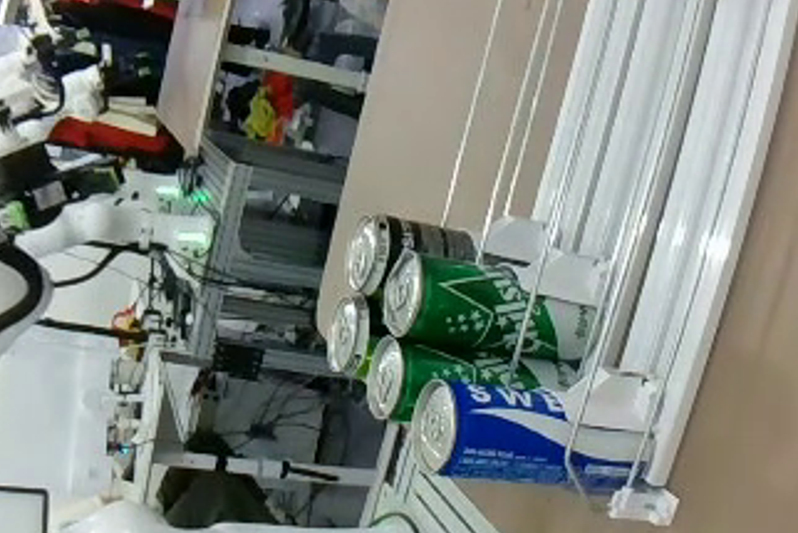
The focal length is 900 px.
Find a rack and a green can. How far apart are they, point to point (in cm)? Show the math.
Rack: at (665, 3), depth: about 54.7 cm
Green can: at (452, 306), depth: about 52.9 cm
Difference in the image plane: about 25.0 cm
Depth difference = 54.7 - 52.9 = 1.8 cm
Total distance = sqrt(difference in the image plane^2 + depth difference^2) = sqrt(25.0^2 + 1.8^2) = 25.1 cm
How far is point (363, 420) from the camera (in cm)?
331.4
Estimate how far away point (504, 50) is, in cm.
76.6
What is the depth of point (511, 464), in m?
0.473
